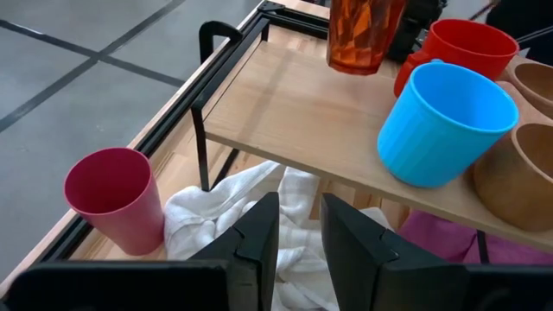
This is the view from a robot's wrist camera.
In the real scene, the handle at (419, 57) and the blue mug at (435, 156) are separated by 4.5 inches, point to point.
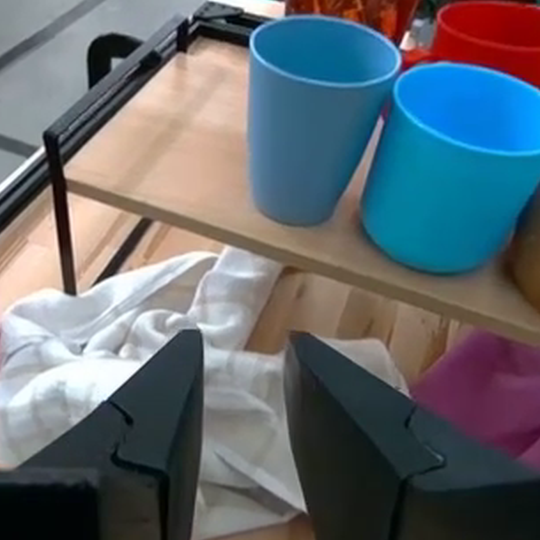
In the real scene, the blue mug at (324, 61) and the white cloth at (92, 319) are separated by 10.0 inches, point to point.
